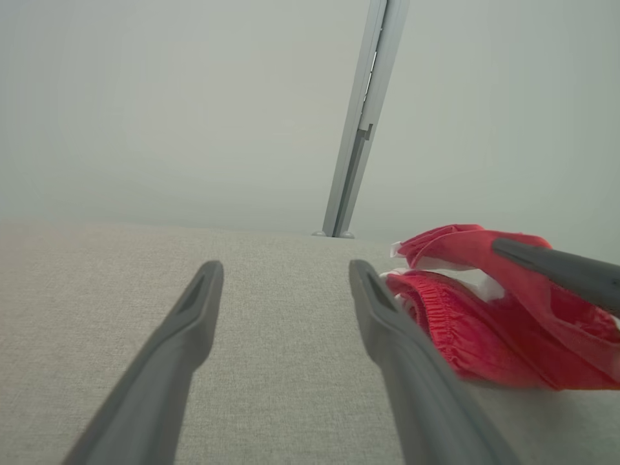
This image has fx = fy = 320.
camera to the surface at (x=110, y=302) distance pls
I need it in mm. It's 270 mm away.
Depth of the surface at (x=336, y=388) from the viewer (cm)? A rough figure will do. The surface at (x=336, y=388) sits about 24 cm away.
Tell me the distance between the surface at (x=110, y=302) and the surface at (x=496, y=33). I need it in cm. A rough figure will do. About 80 cm.
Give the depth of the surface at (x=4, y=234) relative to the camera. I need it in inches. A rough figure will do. It's about 14 in away.
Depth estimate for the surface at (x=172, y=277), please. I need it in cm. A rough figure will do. Maybe 32 cm.
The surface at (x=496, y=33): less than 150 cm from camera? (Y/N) Y
